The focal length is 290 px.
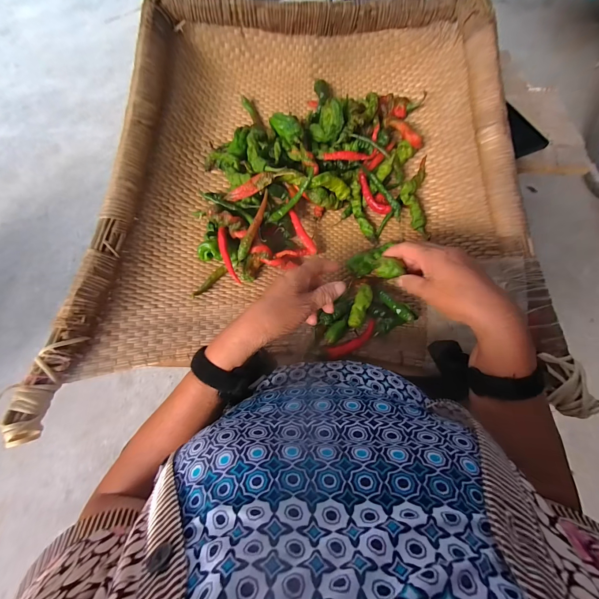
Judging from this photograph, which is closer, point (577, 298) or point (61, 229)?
point (577, 298)

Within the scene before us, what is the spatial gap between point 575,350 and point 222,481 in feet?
3.509

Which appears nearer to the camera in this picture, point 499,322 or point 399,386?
point 499,322

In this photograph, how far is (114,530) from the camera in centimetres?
21.9

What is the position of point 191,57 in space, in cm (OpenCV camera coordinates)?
(-19.3, -43.3, 50.8)

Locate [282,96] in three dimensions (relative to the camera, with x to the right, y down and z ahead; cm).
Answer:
(-3.5, -39.7, 56.3)

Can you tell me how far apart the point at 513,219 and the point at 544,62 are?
1775 mm

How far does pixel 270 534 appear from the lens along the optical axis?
17.3cm

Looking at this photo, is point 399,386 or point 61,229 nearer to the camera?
point 399,386

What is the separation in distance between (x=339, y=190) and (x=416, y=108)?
23.2cm

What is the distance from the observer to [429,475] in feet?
0.670

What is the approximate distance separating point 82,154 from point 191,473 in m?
1.397

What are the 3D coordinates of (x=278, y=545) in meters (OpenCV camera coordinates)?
(-0.012, 0.137, 0.167)

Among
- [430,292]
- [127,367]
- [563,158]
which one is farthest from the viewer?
[563,158]

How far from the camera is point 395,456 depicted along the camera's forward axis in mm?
214

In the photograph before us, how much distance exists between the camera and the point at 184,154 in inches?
19.64

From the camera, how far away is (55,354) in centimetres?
33.4

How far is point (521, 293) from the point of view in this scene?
409 mm

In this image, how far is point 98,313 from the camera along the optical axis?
379 millimetres

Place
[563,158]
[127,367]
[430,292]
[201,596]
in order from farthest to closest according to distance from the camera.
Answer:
[563,158], [127,367], [430,292], [201,596]

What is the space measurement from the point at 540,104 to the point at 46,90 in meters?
1.914

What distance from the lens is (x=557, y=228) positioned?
99.3 centimetres

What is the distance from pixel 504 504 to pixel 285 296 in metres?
0.226
